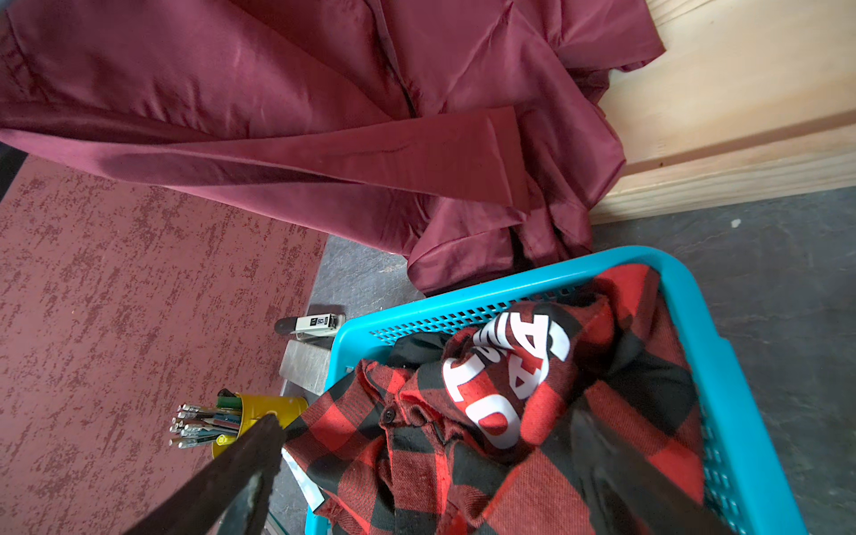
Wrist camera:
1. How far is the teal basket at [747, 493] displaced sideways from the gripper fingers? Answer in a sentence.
The lateral offset of the teal basket at [747, 493] from the gripper fingertips is 14.9 cm to the right.
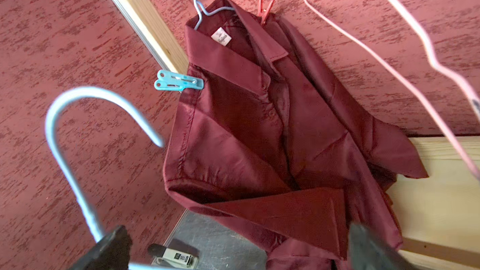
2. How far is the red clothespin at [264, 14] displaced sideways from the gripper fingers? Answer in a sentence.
The lateral offset of the red clothespin at [264, 14] from the gripper fingertips is 4.9 cm to the right.
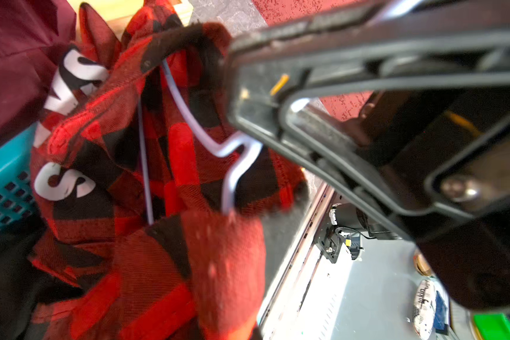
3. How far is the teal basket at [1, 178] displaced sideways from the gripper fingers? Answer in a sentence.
The lateral offset of the teal basket at [1, 178] from the gripper fingertips is 16.4 cm to the left.
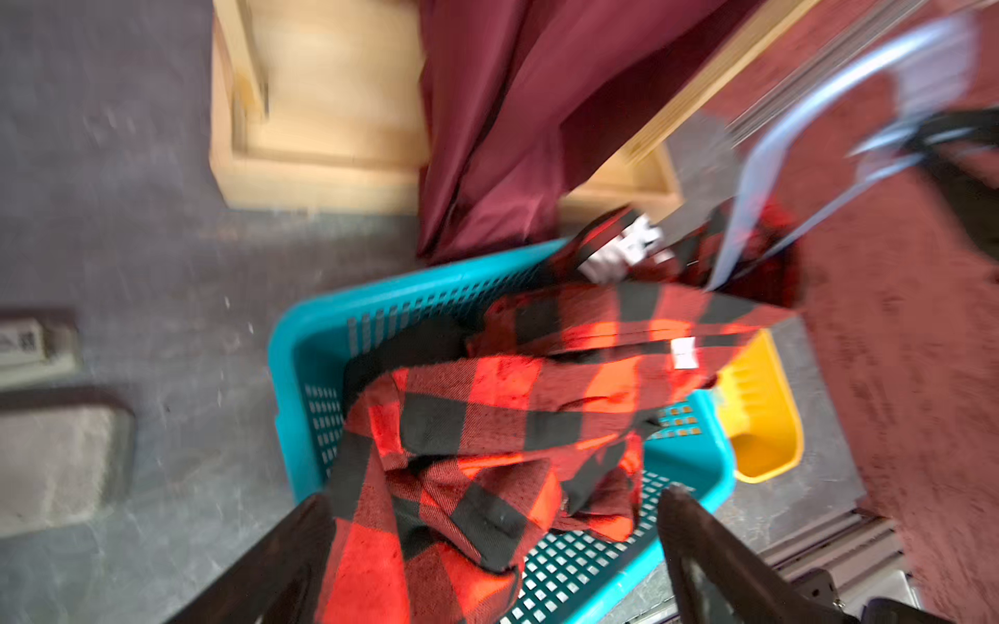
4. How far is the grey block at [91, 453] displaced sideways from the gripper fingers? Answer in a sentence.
The lateral offset of the grey block at [91, 453] from the gripper fingertips is 26.0 cm to the left.
